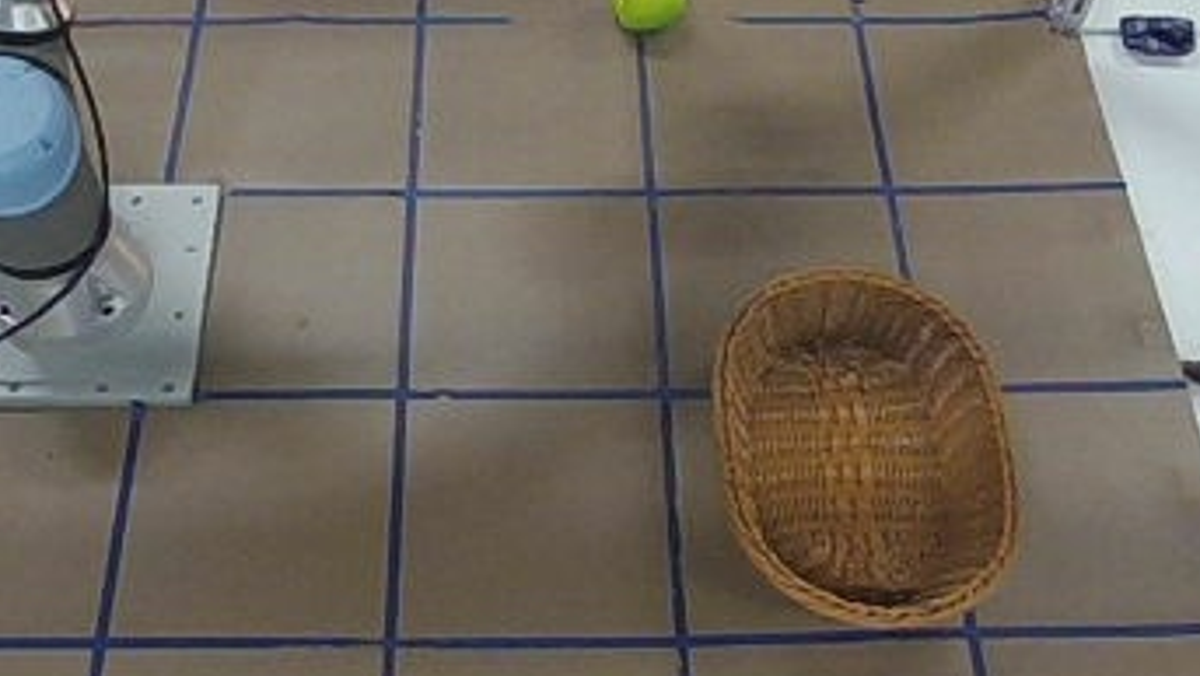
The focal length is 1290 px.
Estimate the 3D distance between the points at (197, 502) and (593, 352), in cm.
38.5
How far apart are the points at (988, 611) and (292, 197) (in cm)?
76.6
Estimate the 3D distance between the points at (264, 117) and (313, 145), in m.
0.06
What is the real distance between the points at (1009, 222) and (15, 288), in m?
0.94
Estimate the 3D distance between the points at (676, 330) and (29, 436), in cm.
60.0
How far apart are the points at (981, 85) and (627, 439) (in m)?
0.58
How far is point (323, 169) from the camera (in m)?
1.32
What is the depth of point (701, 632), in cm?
106.5
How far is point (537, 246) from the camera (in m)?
1.27
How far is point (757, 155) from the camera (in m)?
1.32
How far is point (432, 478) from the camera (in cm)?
114.3
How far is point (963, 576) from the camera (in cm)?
102.4
